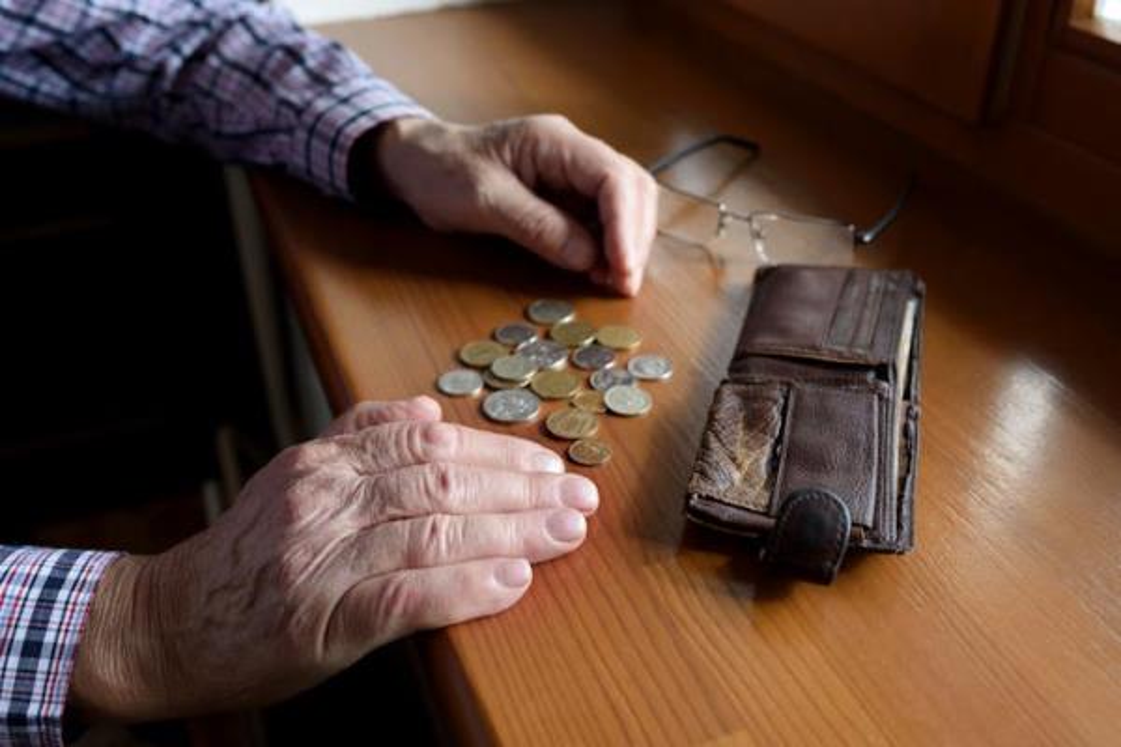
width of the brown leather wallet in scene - 7.6 cm
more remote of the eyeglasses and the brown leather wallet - the eyeglasses
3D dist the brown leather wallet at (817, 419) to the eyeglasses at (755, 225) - 17.1 cm
